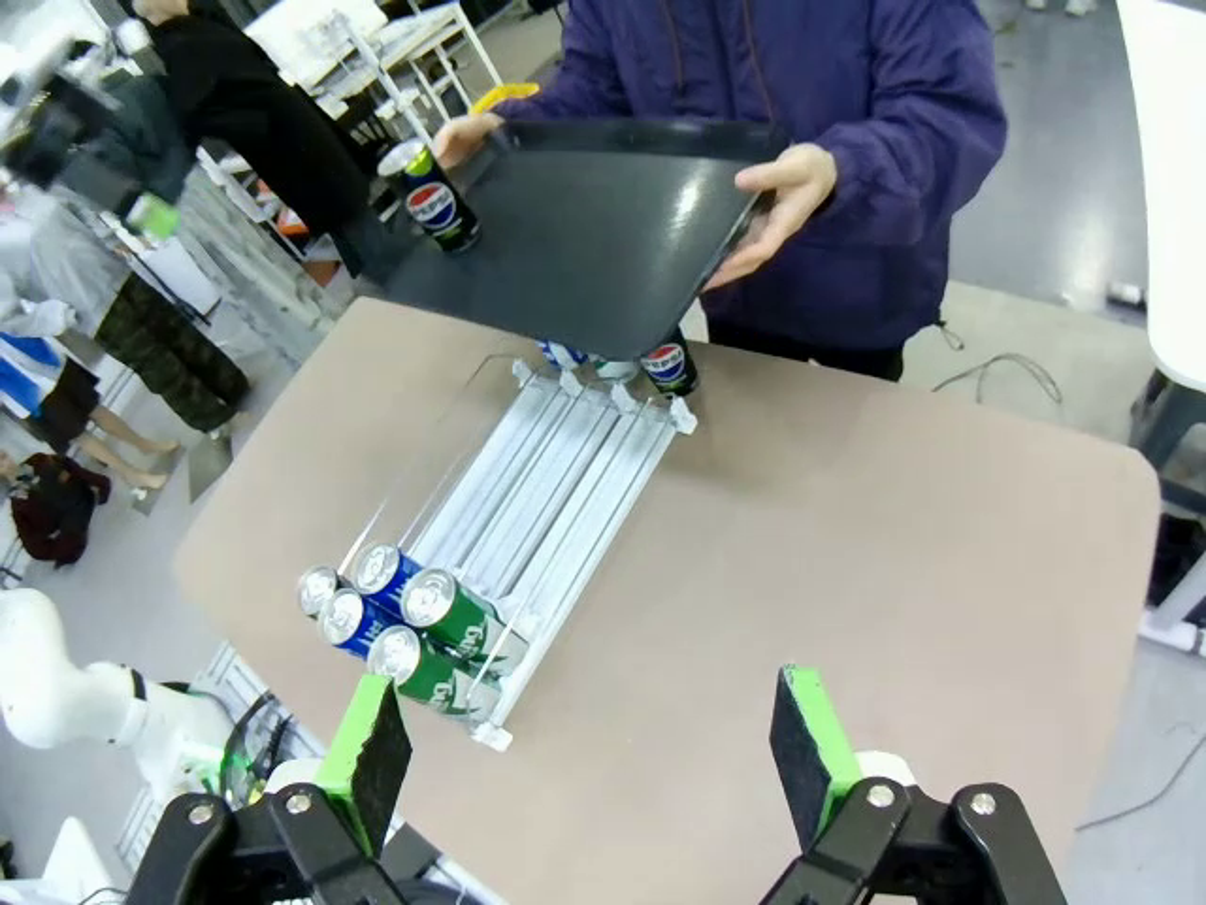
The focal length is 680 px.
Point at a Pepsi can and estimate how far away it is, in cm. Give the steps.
Location: (681, 376)
Edge pixels: (654, 381), (691, 355)
Apparent size = √((691 - 654)² + (381 - 355)²) = 45 px
Real size ≈ 4.6 cm
Depth = focal length · real size / apparent size = 680 · 4.6 / 45 = 69.5 cm
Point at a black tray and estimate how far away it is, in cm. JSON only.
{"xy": [609, 217], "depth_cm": 57.6}
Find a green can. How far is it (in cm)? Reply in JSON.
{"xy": [428, 677], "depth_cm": 51.6}
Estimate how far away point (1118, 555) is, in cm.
46.1
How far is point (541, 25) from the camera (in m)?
4.168
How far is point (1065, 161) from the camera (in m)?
1.890
